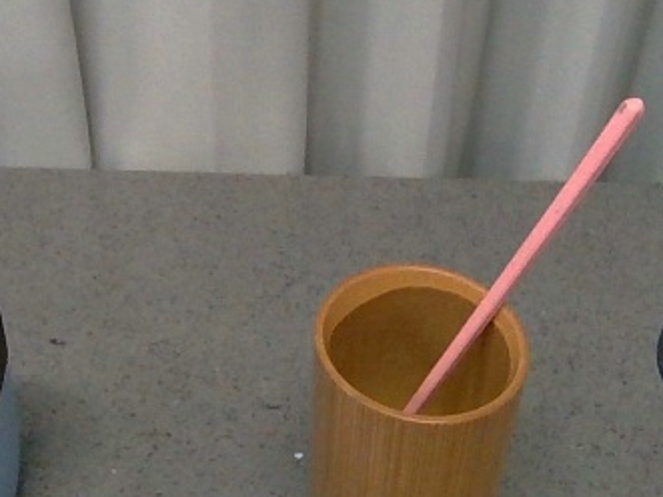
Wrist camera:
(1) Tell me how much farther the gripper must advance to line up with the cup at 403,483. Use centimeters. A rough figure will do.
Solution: About 12 cm.
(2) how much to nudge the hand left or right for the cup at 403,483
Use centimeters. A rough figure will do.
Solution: 5 cm to the right.
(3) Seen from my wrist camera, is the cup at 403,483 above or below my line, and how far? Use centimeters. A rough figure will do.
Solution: 19 cm down.
